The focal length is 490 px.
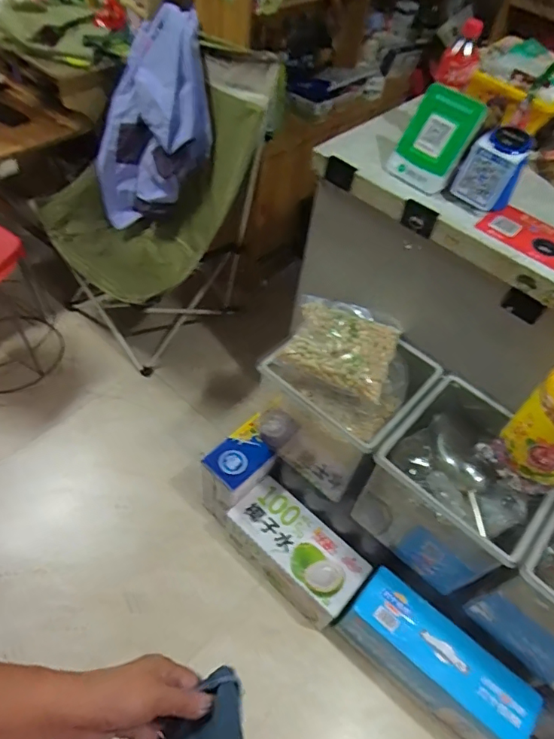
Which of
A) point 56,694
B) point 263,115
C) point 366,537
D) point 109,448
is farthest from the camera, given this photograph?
point 109,448

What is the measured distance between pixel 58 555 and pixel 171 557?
0.333 meters

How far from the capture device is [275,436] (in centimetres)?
130.8

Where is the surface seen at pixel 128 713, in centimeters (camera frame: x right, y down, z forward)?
(-11.8, 27.4, 38.7)

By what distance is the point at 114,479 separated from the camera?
5.197 ft

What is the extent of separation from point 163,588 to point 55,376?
88.7 cm

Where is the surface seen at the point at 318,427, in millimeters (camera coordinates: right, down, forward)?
(88, 125, 1055)

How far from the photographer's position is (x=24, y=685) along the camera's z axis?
36.4cm

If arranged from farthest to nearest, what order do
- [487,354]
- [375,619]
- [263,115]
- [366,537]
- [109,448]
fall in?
[109,448] → [263,115] → [366,537] → [375,619] → [487,354]

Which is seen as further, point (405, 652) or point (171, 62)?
point (171, 62)

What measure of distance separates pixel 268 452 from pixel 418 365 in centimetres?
46.2

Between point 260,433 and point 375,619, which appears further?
point 260,433

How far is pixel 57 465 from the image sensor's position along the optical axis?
63.00 inches

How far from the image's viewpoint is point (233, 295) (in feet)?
6.445

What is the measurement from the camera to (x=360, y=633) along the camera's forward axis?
1149 mm

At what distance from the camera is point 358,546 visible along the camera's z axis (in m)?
1.238

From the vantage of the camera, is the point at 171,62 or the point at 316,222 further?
the point at 171,62

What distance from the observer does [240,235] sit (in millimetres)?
1724

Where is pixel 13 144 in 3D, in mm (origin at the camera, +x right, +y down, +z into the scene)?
(-943, -805, 1776)

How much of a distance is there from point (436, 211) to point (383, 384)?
0.363 meters

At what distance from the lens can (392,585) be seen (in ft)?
3.820

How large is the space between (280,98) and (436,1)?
109.6 centimetres

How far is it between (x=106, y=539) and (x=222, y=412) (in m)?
0.568
